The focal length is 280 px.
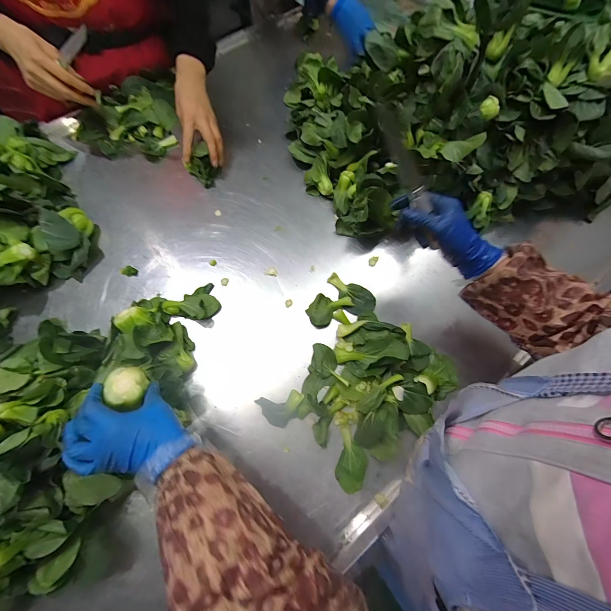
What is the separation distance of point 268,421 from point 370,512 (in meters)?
0.201

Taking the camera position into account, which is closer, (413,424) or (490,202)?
(413,424)

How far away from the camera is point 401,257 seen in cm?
56.0

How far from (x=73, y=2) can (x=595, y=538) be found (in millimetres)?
971

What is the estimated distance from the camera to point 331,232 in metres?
0.589

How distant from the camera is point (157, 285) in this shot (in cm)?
55.0

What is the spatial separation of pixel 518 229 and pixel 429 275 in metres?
0.234

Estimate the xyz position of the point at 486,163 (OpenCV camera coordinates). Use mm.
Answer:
(341, -266, 532)

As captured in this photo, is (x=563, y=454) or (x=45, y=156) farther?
(x=45, y=156)

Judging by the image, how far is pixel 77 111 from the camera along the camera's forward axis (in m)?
0.673

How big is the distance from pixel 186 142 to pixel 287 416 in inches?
22.23

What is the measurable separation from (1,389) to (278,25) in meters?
1.115

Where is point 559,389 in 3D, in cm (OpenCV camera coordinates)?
(20.0, 6.6, 22.3)

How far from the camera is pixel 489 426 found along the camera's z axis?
0.248 meters

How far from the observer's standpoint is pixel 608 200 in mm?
557

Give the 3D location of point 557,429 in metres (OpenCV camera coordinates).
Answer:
(0.170, 0.084, 0.191)

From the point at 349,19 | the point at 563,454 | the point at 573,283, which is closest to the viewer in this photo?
the point at 563,454

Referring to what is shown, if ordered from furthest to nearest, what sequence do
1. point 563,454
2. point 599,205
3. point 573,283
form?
point 599,205 > point 573,283 > point 563,454

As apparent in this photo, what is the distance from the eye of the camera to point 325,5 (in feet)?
2.313

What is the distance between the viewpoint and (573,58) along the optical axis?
19.01 inches

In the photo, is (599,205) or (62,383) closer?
(62,383)

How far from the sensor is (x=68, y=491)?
0.366m

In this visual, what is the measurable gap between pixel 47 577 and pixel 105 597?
89 mm
